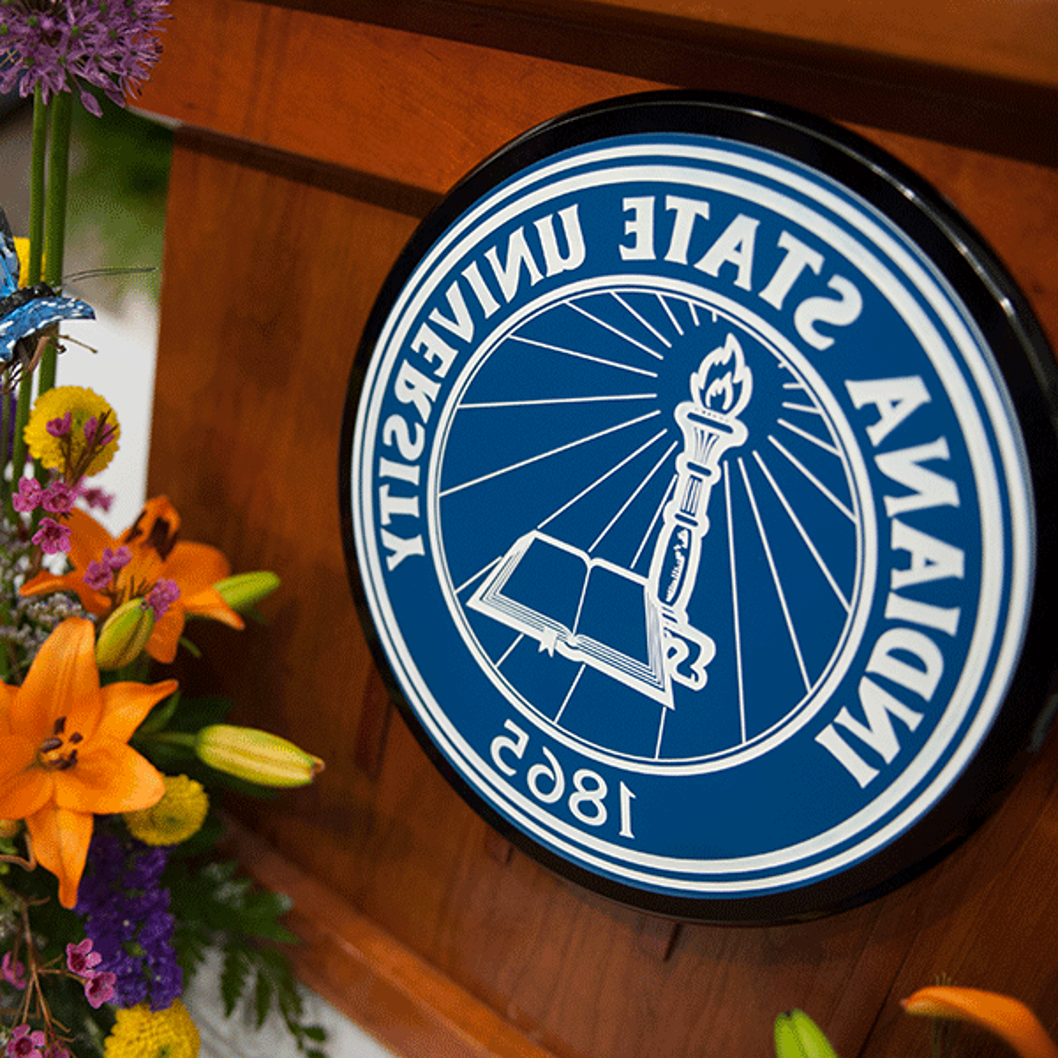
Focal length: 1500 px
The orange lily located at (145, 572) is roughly 11 cm across.
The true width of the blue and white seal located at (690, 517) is 42 cm.
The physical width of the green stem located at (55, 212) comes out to 1 cm.
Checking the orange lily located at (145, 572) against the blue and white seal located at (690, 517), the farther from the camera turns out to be the orange lily.
